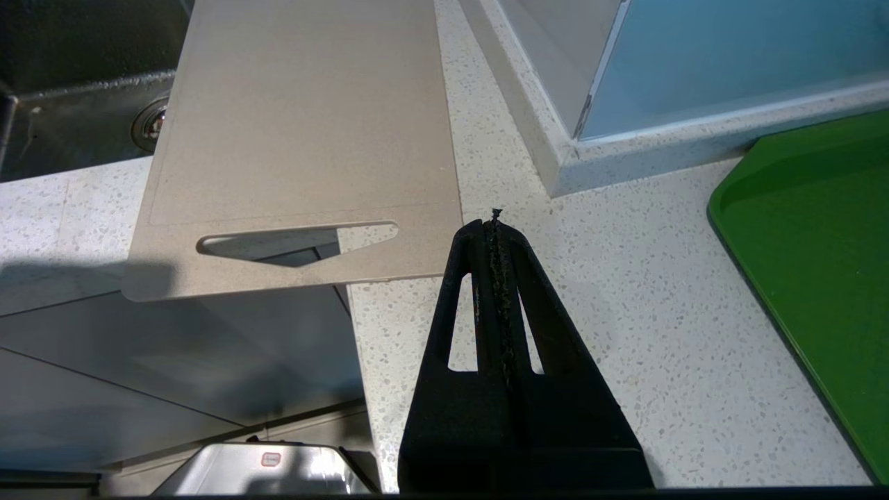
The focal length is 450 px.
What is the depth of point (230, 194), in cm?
35.2
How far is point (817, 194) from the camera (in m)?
0.360
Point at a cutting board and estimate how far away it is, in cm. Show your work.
Location: (303, 144)
Edge pixels: (156, 152), (448, 127)
Apparent span = sqrt((448 - 156)^2 + (152 - 127)^2) = 293 px
Actual span ≈ 24.7 cm
Depth = focal length * actual span / apparent span = 450 * 24.7 / 293 = 37.9 cm
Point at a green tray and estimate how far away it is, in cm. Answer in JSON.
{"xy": [801, 198], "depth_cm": 35.7}
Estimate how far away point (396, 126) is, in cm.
38.5
